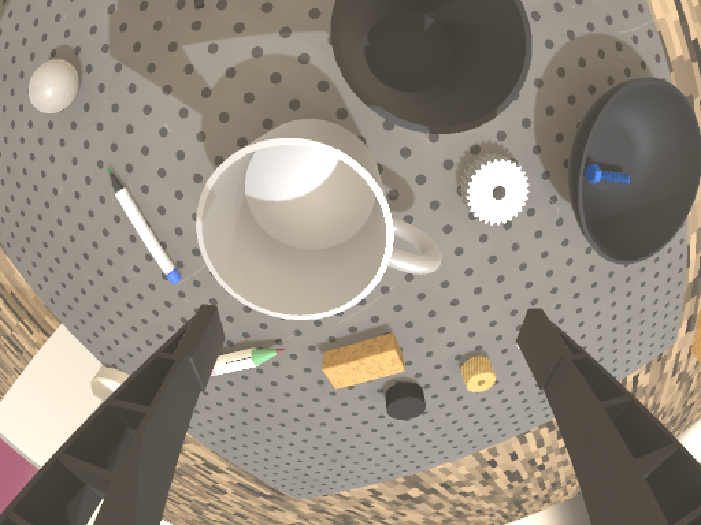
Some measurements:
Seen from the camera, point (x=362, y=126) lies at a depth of 19.7 centimetres.
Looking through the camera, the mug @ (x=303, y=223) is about 22.5 centimetres away.
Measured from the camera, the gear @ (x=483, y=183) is 19.7 centimetres away.
